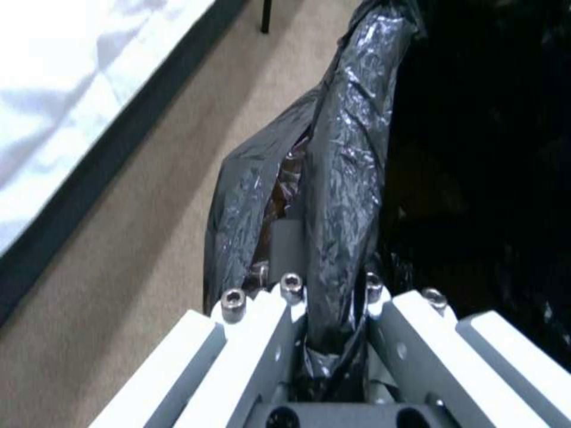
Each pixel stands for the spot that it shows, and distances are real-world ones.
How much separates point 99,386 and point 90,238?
0.201 metres

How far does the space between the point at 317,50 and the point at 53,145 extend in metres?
0.860

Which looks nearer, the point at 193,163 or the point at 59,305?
the point at 59,305

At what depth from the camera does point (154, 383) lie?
0.063 metres

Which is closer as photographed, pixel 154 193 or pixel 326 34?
pixel 154 193

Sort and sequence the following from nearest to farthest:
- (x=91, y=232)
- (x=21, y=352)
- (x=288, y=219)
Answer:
1. (x=288, y=219)
2. (x=21, y=352)
3. (x=91, y=232)

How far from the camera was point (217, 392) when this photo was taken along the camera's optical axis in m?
0.061

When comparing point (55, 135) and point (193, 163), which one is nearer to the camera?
point (55, 135)

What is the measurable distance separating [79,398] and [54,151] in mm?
357

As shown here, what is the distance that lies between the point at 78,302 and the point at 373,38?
553mm

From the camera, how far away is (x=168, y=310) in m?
0.506

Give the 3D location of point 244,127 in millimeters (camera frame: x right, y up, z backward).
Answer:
(-100, 160, -730)

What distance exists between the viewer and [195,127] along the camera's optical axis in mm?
697

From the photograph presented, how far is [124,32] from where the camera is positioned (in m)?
0.245

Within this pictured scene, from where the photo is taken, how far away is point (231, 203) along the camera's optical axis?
12.6cm

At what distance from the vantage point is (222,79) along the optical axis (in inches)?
30.87

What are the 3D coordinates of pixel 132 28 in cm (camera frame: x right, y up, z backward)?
(-13.5, 12.3, -25.8)

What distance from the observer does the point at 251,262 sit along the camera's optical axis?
0.110 metres

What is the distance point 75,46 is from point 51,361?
1.352 ft

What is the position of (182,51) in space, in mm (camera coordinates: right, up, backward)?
(-147, 175, -421)

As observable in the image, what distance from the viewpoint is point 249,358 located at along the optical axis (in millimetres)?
68

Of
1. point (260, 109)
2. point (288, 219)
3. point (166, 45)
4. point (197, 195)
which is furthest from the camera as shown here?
point (260, 109)

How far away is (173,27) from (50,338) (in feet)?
1.332
